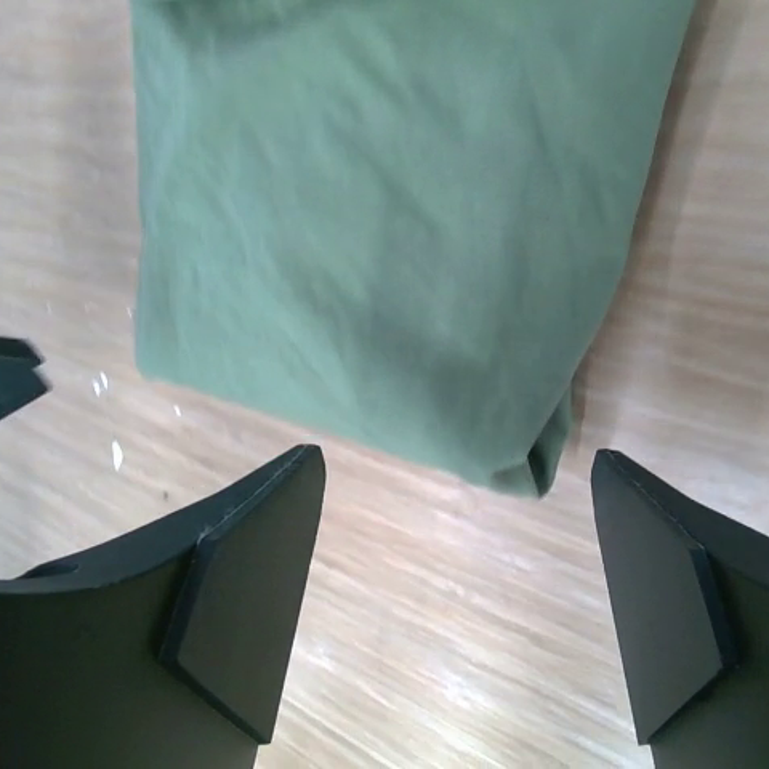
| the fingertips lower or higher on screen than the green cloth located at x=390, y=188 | lower |
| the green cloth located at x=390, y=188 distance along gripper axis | 4in |
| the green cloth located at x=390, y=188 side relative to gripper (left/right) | left |
